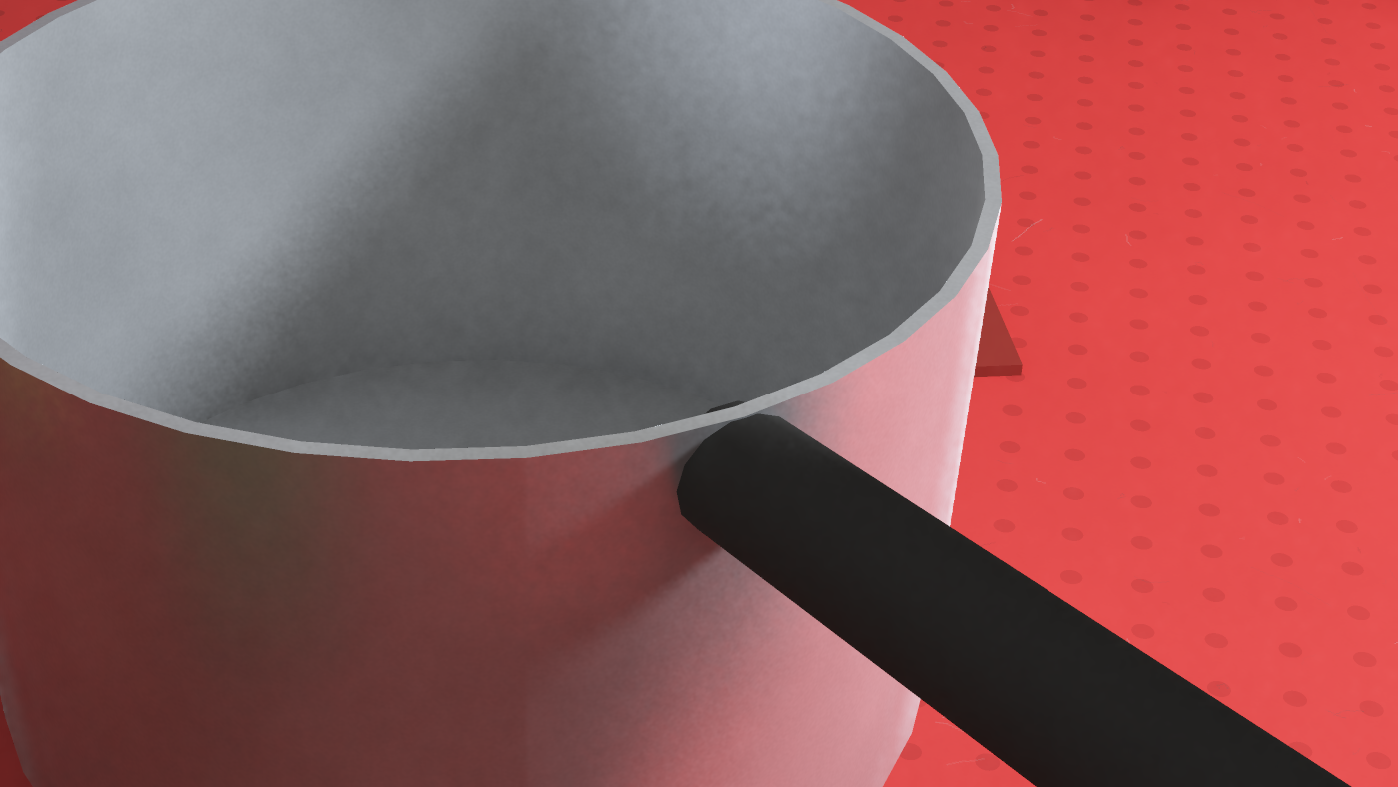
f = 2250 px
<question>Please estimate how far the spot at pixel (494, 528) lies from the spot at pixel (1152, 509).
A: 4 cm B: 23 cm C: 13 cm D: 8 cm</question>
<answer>B: 23 cm</answer>
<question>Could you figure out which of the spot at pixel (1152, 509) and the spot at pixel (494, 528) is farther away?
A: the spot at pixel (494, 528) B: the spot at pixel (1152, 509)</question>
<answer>B: the spot at pixel (1152, 509)</answer>
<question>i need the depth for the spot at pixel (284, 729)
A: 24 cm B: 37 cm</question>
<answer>B: 37 cm</answer>
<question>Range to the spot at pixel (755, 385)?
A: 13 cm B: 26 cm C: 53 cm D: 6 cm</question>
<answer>C: 53 cm</answer>
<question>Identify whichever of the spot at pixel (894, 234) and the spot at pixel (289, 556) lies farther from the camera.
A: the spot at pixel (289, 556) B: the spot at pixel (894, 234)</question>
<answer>B: the spot at pixel (894, 234)</answer>
